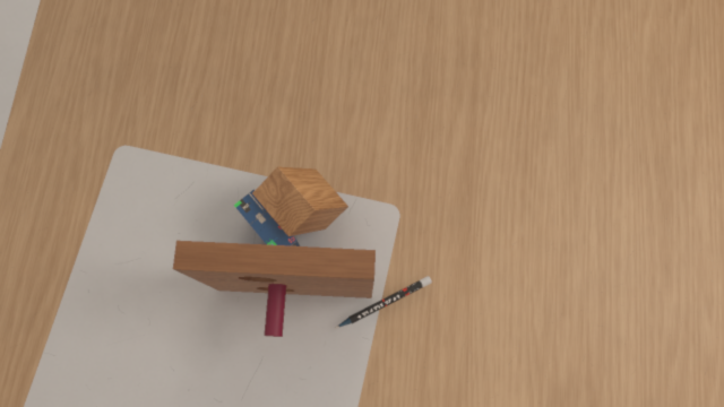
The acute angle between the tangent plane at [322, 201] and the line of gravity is 25 deg.
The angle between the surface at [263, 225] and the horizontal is 0 deg.
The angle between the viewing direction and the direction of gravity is 15 deg.
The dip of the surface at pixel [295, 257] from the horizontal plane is 0 deg.
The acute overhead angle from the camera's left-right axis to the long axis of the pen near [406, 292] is 27 deg.
